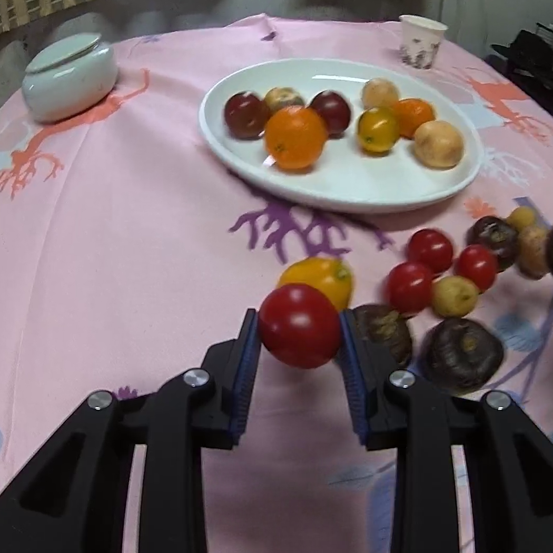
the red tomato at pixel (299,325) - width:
3 centimeters
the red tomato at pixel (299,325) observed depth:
10 centimeters
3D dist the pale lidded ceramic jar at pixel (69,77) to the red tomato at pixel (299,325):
38 centimeters
